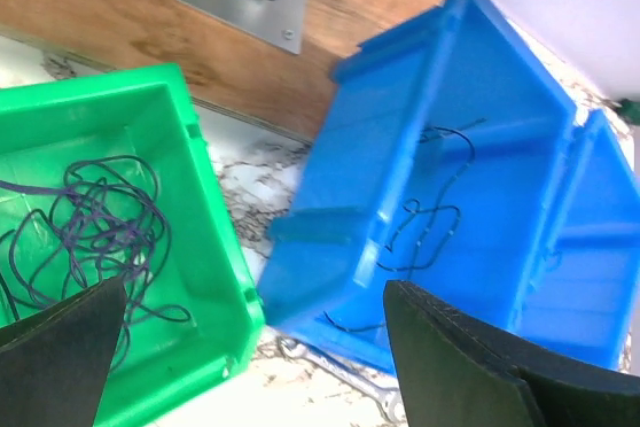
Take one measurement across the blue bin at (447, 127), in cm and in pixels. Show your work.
True span ≈ 21.2 cm
Opposite edges: (311, 154), (571, 197)
Span in pixels = √((571 - 311)² + (197 - 154)²) = 264 px
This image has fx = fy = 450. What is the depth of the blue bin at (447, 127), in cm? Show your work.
Distance = focal length · true span / span in pixels = 450 · 21.2 / 264 = 36.1 cm
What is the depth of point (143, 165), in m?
0.278
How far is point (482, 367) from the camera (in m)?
0.082
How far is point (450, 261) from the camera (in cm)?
35.9
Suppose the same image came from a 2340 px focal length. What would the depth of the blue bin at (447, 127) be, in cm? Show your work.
Distance = focal length · true span / span in pixels = 2340 · 21.2 / 264 = 187.9 cm
